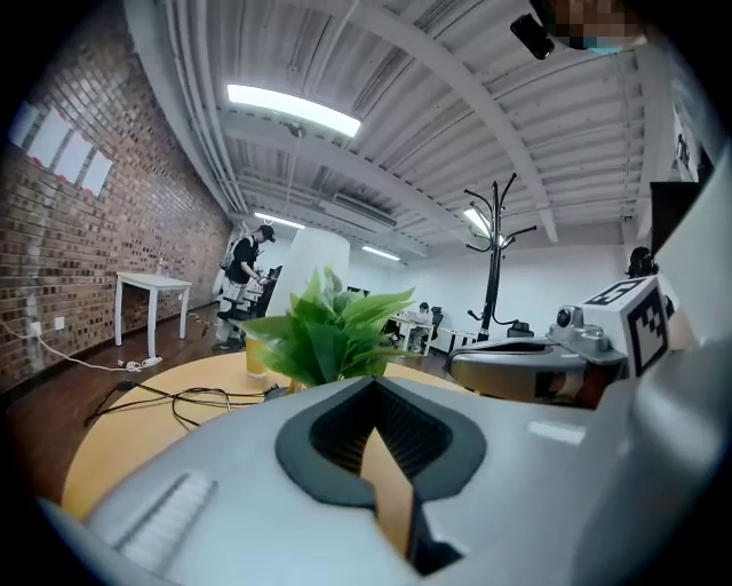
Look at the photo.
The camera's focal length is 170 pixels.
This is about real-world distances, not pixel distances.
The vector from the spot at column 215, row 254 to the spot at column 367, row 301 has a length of 4.79 m.
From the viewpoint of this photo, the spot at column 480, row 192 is 2.18 m away.
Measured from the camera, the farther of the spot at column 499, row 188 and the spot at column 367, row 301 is the spot at column 499, row 188.
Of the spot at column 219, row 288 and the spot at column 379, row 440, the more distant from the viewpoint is the spot at column 219, row 288.
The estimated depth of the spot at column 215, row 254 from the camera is 3.21 m.
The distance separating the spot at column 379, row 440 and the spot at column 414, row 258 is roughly 5.23 m.
